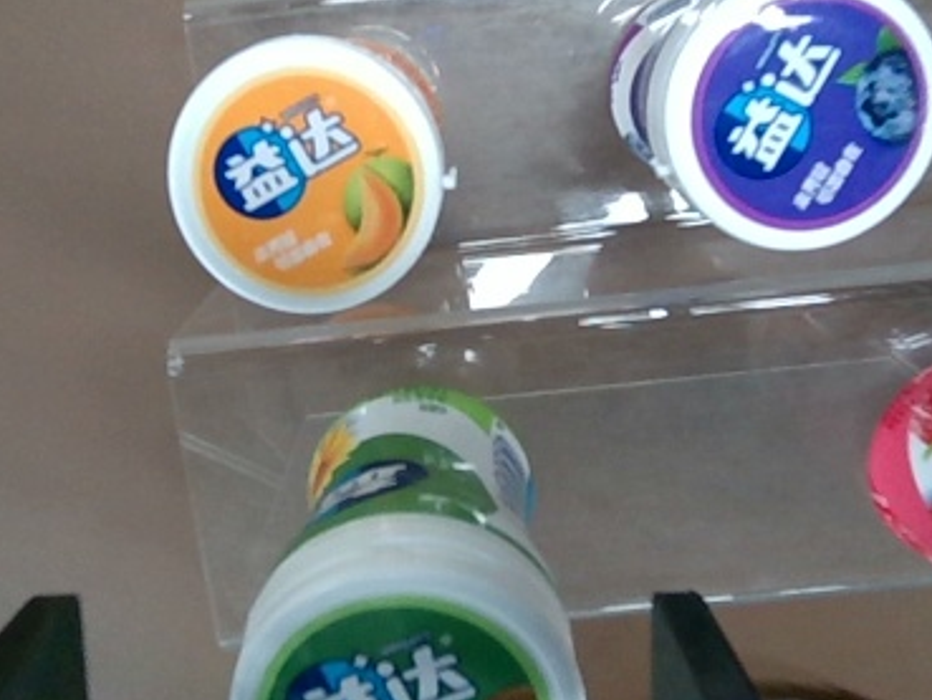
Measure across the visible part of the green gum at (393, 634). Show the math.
Actual span ≈ 5.1 cm
Opposite edges: (235, 671), (557, 596)
Span in the image = √((557 − 235)² + (671 − 596)²) = 331 px
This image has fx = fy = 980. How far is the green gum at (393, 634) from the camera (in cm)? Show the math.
Depth = focal length × actual span / span in the image = 980 × 5.1 / 331 = 15.1 cm
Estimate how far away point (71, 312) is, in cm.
37.5
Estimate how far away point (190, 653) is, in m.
0.407
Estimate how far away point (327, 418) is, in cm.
22.3
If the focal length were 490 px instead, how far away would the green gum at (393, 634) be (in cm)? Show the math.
Depth = focal length × actual span / span in the image = 490 × 5.1 / 331 = 7.5 cm
